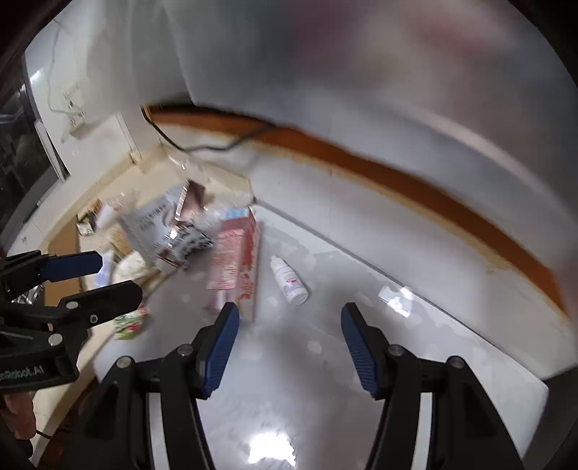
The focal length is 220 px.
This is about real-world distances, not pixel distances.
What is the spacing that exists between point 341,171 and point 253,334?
19.8 centimetres

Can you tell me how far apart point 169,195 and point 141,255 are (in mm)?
141

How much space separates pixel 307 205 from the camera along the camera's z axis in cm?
28.3

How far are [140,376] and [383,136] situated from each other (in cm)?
16.3

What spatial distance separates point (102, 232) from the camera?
1.256 ft

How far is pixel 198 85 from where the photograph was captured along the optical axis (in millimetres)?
167

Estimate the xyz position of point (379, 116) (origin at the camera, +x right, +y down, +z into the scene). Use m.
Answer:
(0.050, -0.073, 0.099)

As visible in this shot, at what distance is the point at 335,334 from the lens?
8.96 inches

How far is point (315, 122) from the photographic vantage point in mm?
126

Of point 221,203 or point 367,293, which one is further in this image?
point 221,203

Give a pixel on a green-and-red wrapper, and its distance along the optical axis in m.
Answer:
(132,322), 0.227 m

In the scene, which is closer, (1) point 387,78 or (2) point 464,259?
(1) point 387,78

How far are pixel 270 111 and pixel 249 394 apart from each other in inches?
10.38

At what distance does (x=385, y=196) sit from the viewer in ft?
0.612

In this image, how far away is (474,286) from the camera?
16.5cm

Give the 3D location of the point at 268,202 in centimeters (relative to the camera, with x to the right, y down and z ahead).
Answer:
(-3.5, -7.3, 34.6)

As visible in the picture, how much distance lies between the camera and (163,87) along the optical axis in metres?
0.202

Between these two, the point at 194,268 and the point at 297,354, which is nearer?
the point at 297,354
